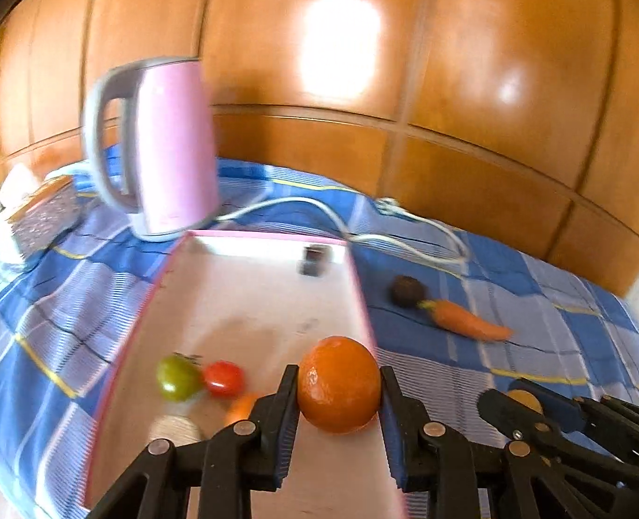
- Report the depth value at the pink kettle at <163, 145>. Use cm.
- roughly 28.9 centimetres
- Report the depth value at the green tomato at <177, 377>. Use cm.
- roughly 16.3 centimetres
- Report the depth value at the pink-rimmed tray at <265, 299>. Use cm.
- roughly 27.6 centimetres
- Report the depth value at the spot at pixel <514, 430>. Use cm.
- roughly 9.3 centimetres
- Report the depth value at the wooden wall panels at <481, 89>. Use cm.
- roughly 36.4 centimetres
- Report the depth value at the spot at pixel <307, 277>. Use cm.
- roughly 31.1 centimetres
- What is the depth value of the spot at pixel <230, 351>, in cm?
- roughly 21.9 centimetres
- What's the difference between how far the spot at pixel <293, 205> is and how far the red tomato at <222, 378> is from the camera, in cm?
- roughly 27.9 centimetres
